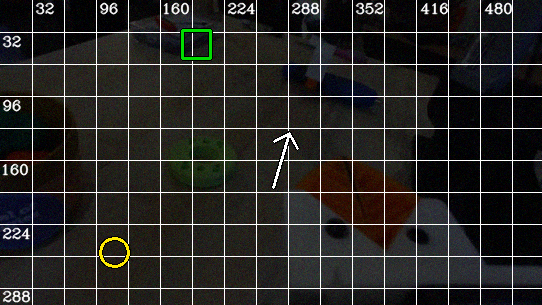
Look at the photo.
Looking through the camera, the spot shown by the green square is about 723 millimeters away.
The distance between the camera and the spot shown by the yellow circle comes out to 296 millimeters.
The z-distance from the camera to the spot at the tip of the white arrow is 512 millimeters.
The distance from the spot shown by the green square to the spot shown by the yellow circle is 555 millimeters.
